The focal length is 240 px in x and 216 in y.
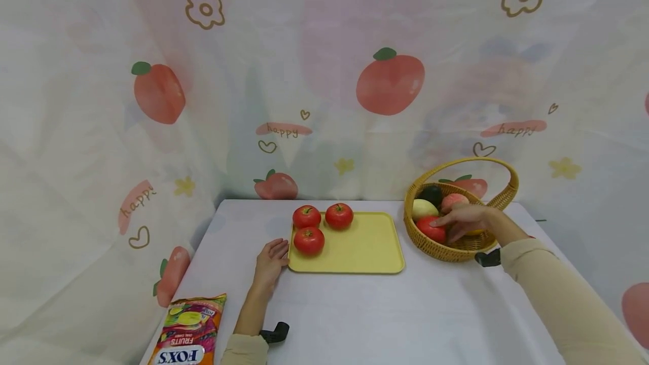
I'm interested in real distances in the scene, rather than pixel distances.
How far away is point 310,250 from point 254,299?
7.09 inches

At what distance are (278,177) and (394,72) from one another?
47.7 centimetres

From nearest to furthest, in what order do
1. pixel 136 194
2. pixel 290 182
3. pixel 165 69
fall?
pixel 136 194 → pixel 165 69 → pixel 290 182

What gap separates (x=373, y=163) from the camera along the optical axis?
2.385 feet

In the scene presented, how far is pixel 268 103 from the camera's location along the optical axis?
0.614 m

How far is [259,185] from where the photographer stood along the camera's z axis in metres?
0.827

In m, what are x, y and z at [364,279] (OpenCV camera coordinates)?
(0.130, 0.270, 0.613)

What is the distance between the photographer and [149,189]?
52.6 cm

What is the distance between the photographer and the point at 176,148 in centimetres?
65.3

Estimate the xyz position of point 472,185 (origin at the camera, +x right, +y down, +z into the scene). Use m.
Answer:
(0.495, 0.008, 0.756)

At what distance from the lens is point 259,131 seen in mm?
687

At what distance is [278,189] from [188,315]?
0.453 meters

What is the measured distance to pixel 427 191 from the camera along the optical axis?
736 millimetres

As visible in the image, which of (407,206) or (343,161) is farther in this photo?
(343,161)

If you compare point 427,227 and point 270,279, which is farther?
point 427,227

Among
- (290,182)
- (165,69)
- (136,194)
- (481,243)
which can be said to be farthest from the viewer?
(290,182)

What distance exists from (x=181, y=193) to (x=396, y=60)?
65.3 cm

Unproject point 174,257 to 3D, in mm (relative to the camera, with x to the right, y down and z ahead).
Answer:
(-349, 208, 617)

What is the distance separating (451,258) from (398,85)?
491 mm

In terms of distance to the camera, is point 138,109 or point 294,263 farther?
point 294,263

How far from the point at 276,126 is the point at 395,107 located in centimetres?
31.0

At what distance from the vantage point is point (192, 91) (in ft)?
2.018

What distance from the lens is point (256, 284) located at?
1.743ft
